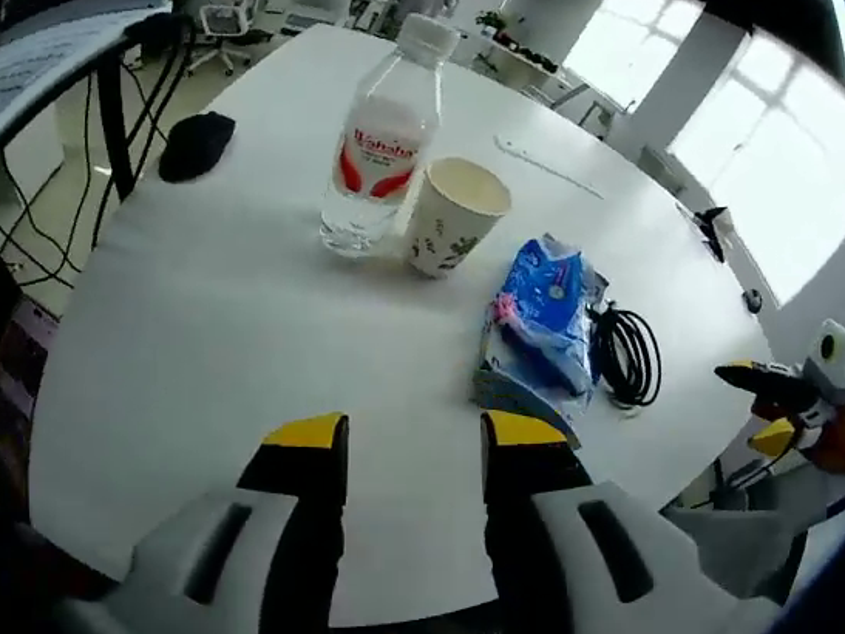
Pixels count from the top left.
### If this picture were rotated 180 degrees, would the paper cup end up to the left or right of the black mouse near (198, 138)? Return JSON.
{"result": "left"}

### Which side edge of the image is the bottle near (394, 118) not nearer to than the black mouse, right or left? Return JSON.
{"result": "left"}

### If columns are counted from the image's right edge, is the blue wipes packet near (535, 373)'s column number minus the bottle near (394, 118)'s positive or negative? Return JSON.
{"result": "negative"}

